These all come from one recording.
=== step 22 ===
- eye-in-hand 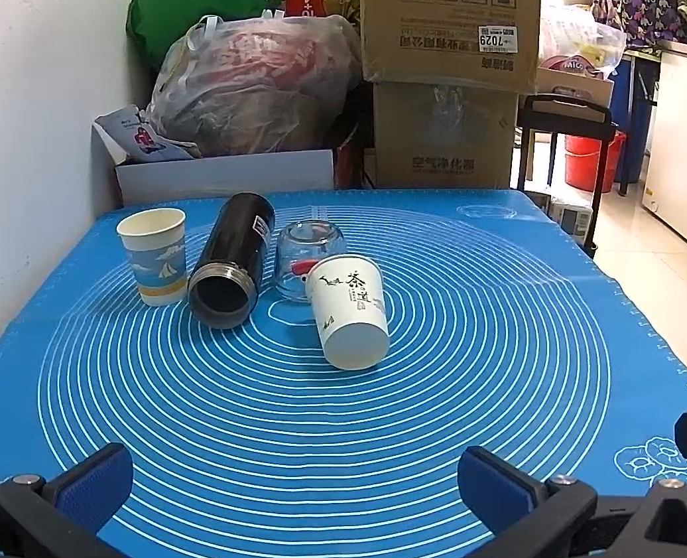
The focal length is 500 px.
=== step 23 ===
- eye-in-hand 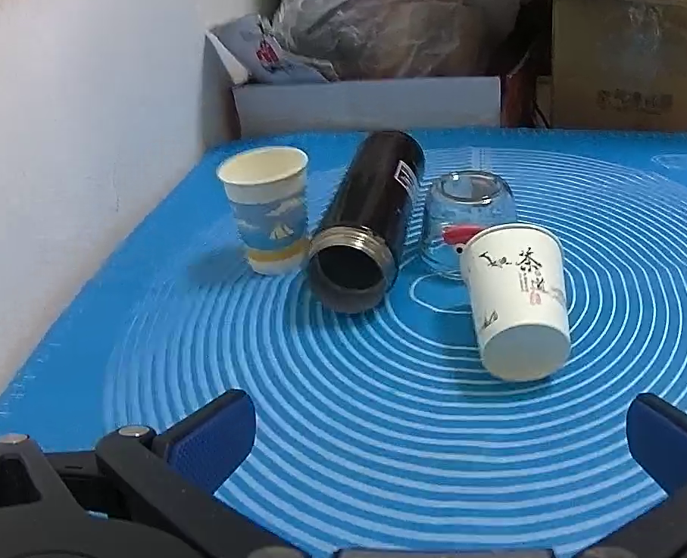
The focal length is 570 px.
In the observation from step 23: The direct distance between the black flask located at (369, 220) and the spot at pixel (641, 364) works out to 209 millimeters.
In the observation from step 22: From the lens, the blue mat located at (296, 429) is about 341 millimeters away.
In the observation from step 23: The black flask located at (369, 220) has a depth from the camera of 396 millimeters.
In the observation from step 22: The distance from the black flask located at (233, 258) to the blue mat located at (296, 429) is 179 millimeters.
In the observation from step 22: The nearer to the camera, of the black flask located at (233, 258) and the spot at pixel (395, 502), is the spot at pixel (395, 502).
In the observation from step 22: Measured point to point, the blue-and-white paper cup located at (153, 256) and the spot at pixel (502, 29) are 579 millimeters apart.
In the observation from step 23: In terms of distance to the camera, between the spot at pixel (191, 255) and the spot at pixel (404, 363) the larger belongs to the spot at pixel (191, 255).
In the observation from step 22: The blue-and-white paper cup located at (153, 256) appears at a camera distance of 461 millimeters.
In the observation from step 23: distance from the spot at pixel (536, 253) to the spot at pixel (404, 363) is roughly 109 millimeters
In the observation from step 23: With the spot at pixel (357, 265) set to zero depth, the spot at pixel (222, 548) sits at -323 millimeters.
